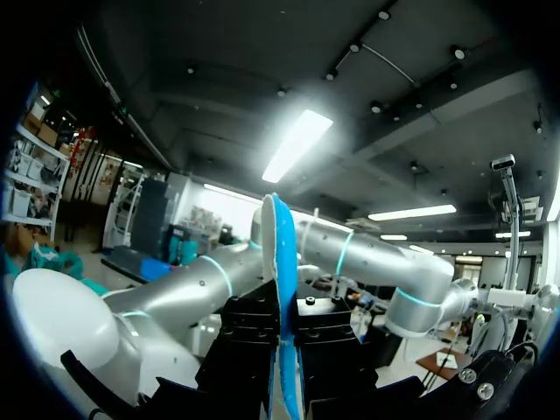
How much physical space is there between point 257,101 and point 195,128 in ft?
5.32

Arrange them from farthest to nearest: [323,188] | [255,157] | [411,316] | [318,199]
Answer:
[318,199] → [323,188] → [255,157] → [411,316]

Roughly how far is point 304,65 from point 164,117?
297.1cm

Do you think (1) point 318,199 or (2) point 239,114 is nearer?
(2) point 239,114

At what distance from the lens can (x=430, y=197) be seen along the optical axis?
291.1cm

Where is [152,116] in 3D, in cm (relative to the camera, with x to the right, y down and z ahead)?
(-250.6, -186.0, 245.5)

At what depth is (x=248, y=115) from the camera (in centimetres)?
243.4

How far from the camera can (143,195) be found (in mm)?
1401

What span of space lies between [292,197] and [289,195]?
0.323 feet

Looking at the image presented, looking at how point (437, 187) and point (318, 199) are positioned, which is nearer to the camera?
point (437, 187)

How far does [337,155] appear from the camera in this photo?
2805 mm

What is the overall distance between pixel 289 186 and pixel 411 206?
295.7 centimetres

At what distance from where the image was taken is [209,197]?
468.6 centimetres

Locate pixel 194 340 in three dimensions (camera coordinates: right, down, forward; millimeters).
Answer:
(-789, 1094, 1196)

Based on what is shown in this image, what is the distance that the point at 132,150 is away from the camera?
3.48m

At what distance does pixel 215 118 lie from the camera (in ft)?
8.64

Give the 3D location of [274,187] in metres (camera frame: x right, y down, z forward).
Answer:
(-0.281, -0.706, 4.723)

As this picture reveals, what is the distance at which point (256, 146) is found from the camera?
10.507ft

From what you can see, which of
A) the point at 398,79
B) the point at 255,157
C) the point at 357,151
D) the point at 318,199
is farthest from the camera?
the point at 318,199

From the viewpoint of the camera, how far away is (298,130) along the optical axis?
1.80m

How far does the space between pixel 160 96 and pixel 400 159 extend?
406.5cm

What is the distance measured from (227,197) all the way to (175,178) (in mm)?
1605

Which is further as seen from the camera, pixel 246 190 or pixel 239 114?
pixel 246 190
